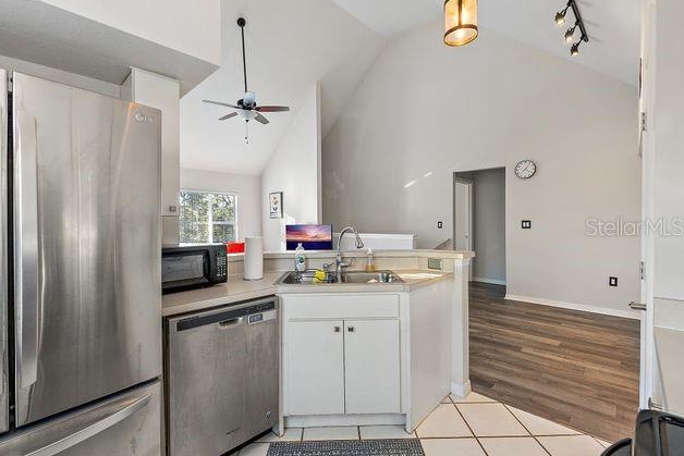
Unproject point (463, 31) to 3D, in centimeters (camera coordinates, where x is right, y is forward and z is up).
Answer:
(61, 165, 99)

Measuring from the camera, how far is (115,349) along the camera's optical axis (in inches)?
45.1

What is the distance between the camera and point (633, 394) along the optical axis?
2.21m

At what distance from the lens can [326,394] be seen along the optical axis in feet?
6.02

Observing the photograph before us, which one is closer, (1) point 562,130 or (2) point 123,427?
(2) point 123,427

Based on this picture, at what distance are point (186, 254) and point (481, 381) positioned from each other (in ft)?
7.31

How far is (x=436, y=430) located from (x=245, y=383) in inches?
43.9

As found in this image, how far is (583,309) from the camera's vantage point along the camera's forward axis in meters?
4.28

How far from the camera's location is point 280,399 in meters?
1.83

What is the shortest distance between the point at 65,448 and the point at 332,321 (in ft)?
3.78

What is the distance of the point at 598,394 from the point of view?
87.9 inches

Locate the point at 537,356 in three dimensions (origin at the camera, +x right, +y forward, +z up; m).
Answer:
(1.68, 2.84, -1.11)

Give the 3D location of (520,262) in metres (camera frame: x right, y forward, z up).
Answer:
(2.60, 4.81, -0.51)

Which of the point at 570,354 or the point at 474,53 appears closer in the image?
the point at 570,354

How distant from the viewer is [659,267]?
117 centimetres

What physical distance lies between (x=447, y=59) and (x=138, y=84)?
519 centimetres

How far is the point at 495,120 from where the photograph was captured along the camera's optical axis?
499cm

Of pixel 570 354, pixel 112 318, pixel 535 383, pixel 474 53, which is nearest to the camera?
pixel 112 318

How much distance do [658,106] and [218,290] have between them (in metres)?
2.01

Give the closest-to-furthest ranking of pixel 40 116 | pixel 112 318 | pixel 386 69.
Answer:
pixel 40 116
pixel 112 318
pixel 386 69

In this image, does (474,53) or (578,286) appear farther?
(474,53)

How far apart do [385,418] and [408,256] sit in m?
1.09

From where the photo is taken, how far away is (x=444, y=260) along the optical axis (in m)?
2.34
